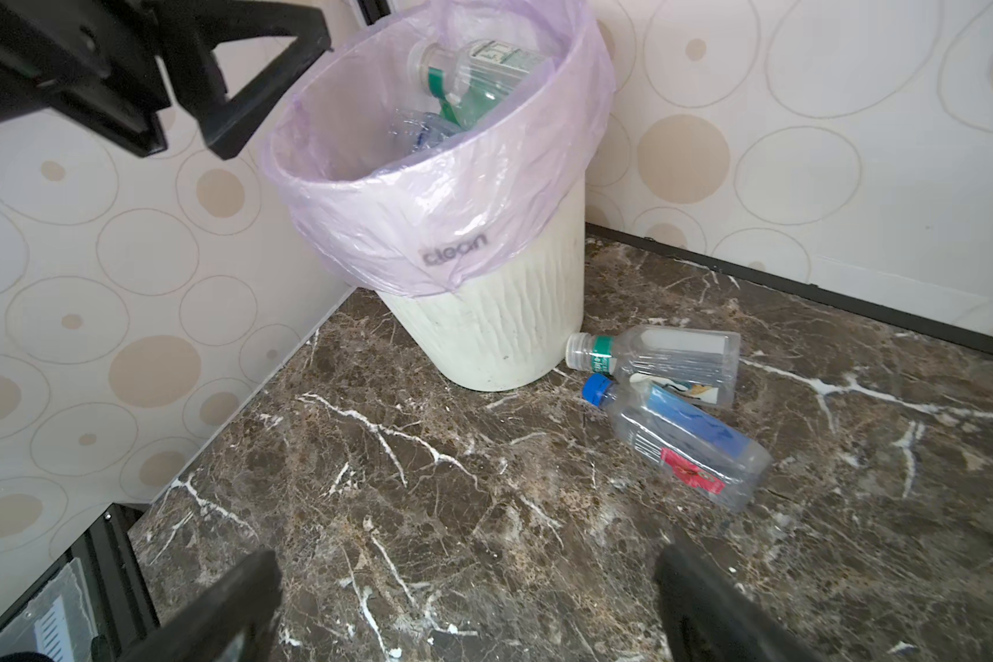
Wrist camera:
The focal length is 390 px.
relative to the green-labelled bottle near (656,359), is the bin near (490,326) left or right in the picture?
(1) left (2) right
1
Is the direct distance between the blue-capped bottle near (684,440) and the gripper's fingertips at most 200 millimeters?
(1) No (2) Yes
1
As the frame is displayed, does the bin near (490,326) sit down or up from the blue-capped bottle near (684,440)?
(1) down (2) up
2
